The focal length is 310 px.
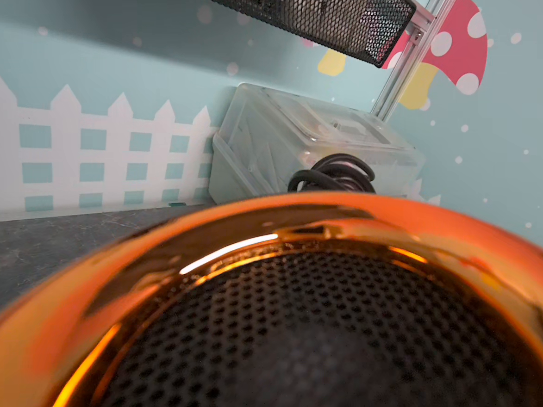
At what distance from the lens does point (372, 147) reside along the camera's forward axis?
55.2 cm

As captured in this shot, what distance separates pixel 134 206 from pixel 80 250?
14.6 cm

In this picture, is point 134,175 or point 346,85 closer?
point 134,175

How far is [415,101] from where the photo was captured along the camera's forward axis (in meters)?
0.722

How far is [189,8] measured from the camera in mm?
446

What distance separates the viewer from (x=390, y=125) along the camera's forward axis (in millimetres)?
777

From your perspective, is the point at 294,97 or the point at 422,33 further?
the point at 422,33

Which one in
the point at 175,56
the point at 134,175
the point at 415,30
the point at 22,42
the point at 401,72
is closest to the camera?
the point at 22,42

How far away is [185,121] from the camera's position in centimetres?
53.8

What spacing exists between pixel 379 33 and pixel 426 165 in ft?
1.347

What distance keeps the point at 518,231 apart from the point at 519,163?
13.2 centimetres

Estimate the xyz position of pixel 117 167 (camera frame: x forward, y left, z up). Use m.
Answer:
(0.522, 0.229, 0.050)

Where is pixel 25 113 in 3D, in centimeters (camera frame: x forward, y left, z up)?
(42.3, 28.4, 9.7)

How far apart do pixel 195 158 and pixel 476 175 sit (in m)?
0.581

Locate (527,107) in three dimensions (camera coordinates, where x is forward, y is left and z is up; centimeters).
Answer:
(54.5, -49.9, 17.6)

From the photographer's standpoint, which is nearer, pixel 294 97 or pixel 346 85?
pixel 294 97

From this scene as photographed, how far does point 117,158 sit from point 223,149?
0.510ft

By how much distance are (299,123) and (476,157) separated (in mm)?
429

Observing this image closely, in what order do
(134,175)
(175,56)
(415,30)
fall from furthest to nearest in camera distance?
(415,30) > (134,175) > (175,56)

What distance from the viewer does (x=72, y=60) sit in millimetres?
417

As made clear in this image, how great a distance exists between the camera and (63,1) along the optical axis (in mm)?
383

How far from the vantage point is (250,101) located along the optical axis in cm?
49.6

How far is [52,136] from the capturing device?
45.2 cm
